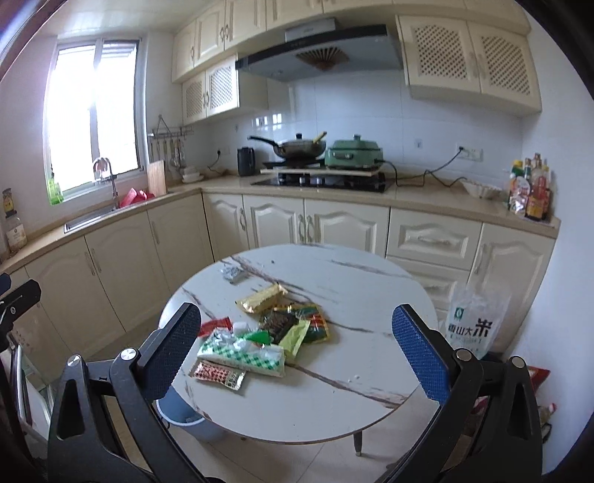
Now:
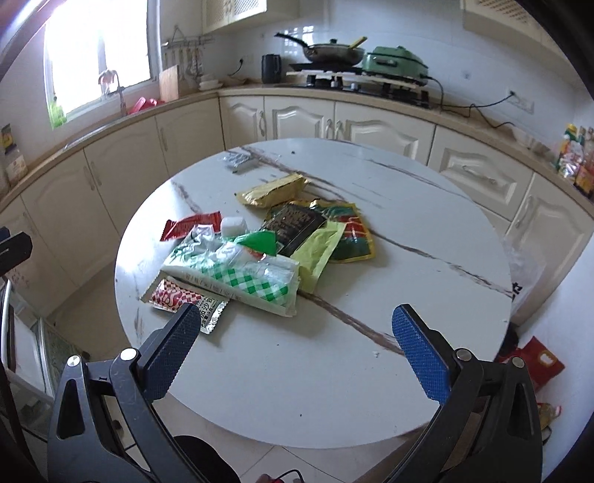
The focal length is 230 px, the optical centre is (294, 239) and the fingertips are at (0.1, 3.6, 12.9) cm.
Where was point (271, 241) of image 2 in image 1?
[266, 336]
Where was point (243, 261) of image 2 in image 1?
[252, 350]
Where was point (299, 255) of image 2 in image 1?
[283, 343]
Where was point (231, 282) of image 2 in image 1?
[246, 361]
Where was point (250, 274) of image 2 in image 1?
[257, 356]
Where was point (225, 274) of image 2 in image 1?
[242, 357]
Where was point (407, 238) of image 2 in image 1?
[353, 321]
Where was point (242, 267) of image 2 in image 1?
[252, 353]
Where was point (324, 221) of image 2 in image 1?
[297, 320]
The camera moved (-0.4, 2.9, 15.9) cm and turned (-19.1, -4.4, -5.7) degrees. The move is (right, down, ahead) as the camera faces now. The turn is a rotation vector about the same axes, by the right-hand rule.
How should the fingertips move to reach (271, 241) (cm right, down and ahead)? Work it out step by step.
Match in image 1: (266, 336)
Lens distortion: too large to triangulate
Depth by eye ≈ 21.6 cm
Right of the camera = (x − centre x) × depth / focal length = (271 − 294) × 21.6 / 230 = -2.2 cm
Down from the camera = (y − centre y) × depth / focal length = (241 − 239) × 21.6 / 230 = 0.2 cm
From the fingertips = (right, down, depth) − fingertips = (-2.2, 0.2, 21.6) − (0.1, 3.6, 12.9) = (-2.3, -3.4, 8.7) cm
If I closed now, would that point be between the fingertips? no
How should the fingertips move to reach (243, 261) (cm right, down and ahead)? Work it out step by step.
Match in image 1: (252, 350)
Lens distortion: too large to triangulate
Depth by eye ≈ 20.2 cm
Right of the camera = (x − centre x) × depth / focal length = (243 − 294) × 20.2 / 230 = -4.5 cm
Down from the camera = (y − centre y) × depth / focal length = (261 − 239) × 20.2 / 230 = 1.9 cm
From the fingertips = (right, down, depth) − fingertips = (-4.5, 1.9, 20.2) − (0.1, 3.6, 12.9) = (-4.6, -1.7, 7.3) cm
If I closed now, would that point be between the fingertips? no
